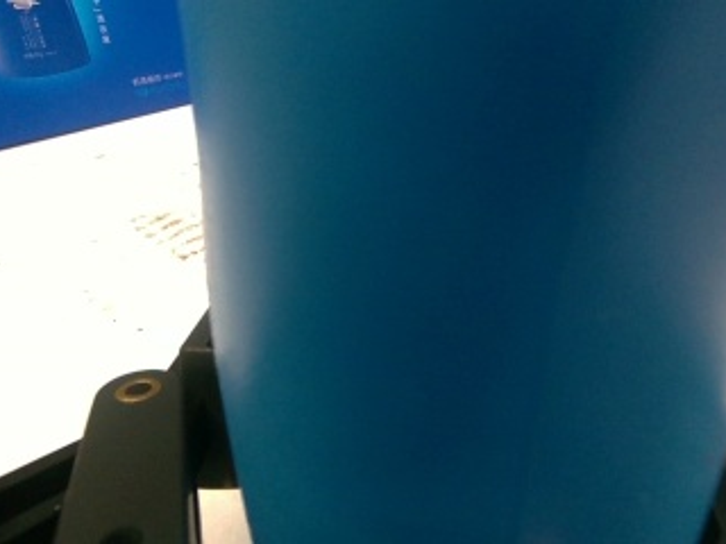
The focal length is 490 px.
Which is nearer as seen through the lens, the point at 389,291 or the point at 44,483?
the point at 389,291

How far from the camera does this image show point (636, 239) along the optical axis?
1.71 inches

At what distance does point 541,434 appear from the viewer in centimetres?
5.0

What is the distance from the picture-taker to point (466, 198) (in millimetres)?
43

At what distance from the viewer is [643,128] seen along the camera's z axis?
4.0cm

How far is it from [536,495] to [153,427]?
0.052 m

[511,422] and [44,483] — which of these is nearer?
[511,422]

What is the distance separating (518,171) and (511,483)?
0.106 ft

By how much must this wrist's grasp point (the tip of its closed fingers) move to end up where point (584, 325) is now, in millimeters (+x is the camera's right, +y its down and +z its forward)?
(12, -2, -67)

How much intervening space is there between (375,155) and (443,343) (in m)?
0.019

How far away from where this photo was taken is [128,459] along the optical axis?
65mm

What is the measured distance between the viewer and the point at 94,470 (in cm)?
6.3

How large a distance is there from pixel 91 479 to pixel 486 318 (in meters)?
0.053

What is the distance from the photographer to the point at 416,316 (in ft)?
0.155

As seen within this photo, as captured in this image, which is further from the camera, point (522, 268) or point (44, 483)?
point (44, 483)

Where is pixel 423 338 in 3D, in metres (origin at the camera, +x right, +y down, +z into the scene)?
(0.006, 0.006, 0.048)

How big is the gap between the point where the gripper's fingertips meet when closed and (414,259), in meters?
0.067

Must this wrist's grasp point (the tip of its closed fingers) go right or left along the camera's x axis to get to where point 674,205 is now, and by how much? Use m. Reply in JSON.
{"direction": "right", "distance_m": 0.019}

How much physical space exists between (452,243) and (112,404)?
0.061m

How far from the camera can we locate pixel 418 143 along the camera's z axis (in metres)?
0.042

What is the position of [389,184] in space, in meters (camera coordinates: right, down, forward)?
(0.002, -0.008, 0.044)

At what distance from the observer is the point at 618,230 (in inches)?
1.69

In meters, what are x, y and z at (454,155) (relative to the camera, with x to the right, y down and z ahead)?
(0.008, -0.010, 0.042)

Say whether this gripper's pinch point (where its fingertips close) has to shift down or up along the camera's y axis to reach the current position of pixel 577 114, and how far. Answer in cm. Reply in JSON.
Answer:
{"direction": "up", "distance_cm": 1.9}
